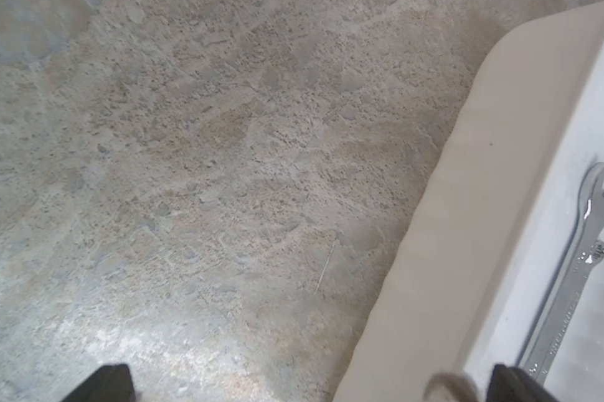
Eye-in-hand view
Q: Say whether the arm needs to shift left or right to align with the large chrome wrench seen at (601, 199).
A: Right, as far as I can tell.
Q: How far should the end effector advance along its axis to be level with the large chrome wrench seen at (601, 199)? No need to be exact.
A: Roughly 12 cm ahead of the tips.
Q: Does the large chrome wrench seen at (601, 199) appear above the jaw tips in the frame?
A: Yes.
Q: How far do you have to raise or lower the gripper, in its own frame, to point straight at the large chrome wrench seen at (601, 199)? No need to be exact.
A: Move the gripper 4 cm down.
